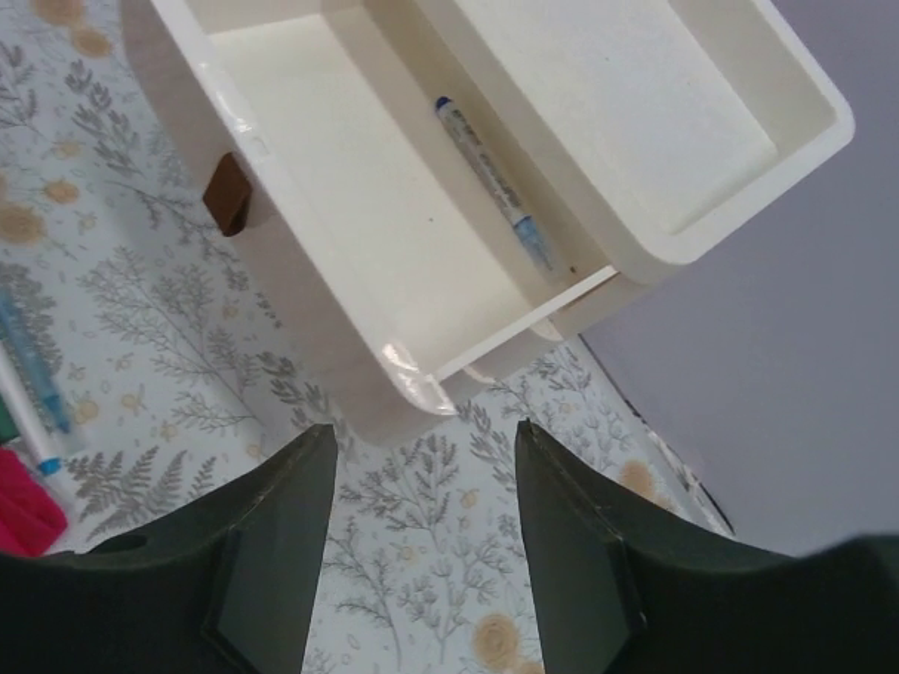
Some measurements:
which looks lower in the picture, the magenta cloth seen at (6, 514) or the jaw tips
the magenta cloth seen at (6, 514)
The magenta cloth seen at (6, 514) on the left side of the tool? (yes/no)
yes
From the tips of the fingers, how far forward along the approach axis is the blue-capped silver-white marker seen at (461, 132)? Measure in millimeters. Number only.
257
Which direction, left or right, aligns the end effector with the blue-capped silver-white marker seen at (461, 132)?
right
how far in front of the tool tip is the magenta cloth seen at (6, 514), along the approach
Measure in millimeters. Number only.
62
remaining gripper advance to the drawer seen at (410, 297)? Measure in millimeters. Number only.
148
